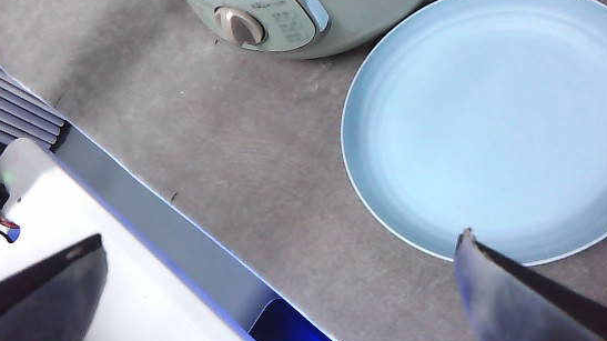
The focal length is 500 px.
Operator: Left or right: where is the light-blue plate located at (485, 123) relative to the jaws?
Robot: right
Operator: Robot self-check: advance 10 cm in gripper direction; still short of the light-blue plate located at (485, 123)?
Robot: yes
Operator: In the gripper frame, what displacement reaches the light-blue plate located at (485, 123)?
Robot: 14.1 cm to the right; 3.6 cm down; 21.6 cm forward
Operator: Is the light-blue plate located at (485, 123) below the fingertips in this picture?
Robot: no
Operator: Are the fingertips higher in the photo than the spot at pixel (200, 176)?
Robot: no
